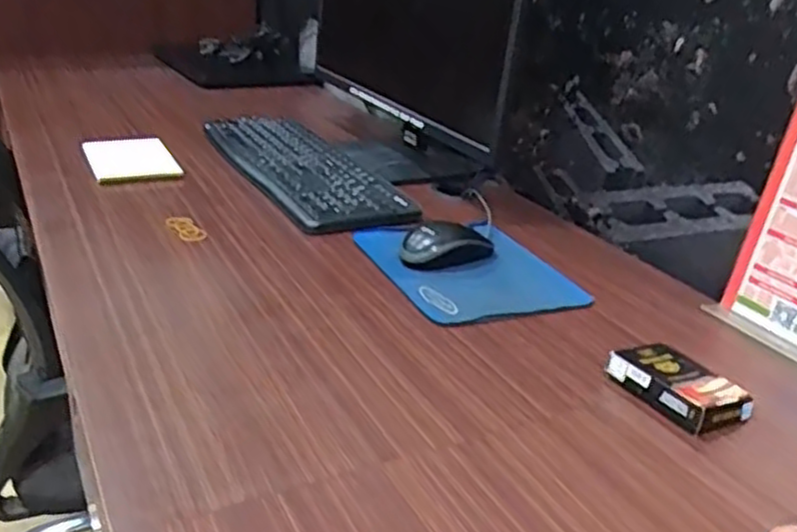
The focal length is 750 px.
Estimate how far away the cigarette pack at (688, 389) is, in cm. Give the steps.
Endpoints: (615, 349), (743, 422)
True size: about 11.5 cm
Apparent size = sqrt((743 - 615)^2 + (422 - 349)^2) = 147 px
Distance from the camera = focal length * true size / apparent size = 750 * 11.5 / 147 = 58.7 cm
